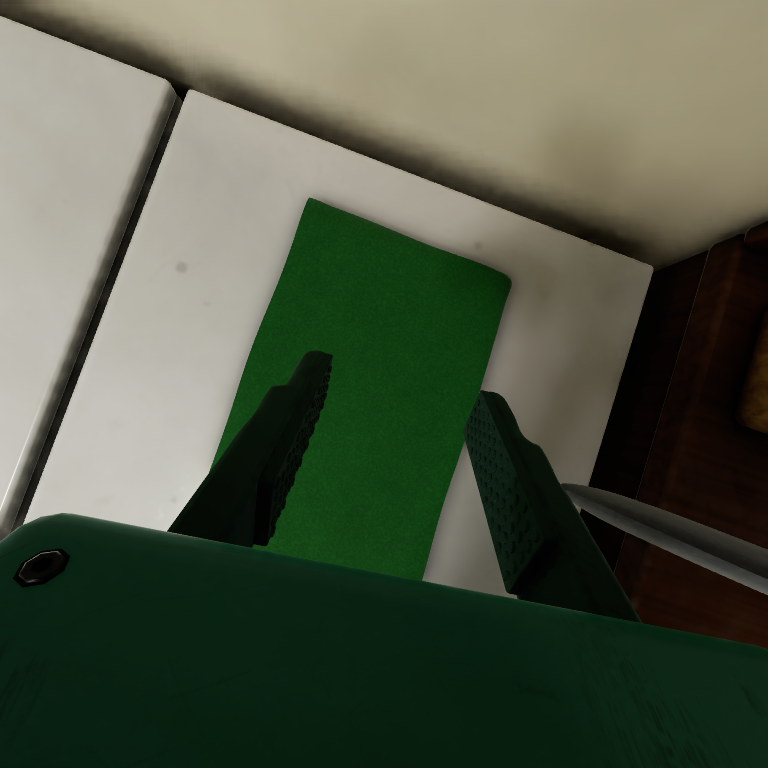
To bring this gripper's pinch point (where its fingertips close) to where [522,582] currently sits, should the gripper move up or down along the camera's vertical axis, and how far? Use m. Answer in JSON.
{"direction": "down", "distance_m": 0.048}

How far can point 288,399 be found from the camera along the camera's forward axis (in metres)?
0.10

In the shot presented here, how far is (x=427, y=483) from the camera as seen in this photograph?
1.212ft

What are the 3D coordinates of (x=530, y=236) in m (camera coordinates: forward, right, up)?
(0.407, 0.179, 0.180)

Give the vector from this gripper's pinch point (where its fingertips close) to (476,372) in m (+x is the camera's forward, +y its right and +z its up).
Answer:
(0.228, 0.096, 0.014)

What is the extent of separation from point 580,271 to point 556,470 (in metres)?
0.24

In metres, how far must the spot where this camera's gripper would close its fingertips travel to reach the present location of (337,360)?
0.23

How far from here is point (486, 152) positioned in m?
0.37

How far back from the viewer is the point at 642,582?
13.44 inches

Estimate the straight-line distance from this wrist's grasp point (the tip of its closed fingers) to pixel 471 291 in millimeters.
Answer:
272

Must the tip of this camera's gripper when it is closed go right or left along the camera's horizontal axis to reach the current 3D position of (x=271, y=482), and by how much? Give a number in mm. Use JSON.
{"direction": "left", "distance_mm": 31}

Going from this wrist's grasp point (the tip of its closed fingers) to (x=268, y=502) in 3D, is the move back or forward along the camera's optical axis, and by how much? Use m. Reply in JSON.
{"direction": "back", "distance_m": 0.073}

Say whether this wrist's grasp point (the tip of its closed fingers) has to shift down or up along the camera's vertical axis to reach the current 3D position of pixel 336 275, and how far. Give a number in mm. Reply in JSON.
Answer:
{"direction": "up", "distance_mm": 121}

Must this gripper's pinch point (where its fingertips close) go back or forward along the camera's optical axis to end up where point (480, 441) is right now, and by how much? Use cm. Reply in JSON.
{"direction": "back", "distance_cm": 2.2}

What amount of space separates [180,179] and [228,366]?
218 millimetres

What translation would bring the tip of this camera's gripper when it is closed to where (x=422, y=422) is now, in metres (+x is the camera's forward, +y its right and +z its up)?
(0.226, 0.035, -0.042)

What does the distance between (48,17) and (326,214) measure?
40.8 cm

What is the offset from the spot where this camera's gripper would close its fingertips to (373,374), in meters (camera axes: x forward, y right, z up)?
(0.223, -0.019, 0.011)

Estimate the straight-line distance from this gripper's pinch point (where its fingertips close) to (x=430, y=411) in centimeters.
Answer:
23.3

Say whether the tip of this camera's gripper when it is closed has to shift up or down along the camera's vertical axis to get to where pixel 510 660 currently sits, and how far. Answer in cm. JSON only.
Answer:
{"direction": "down", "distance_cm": 3.2}
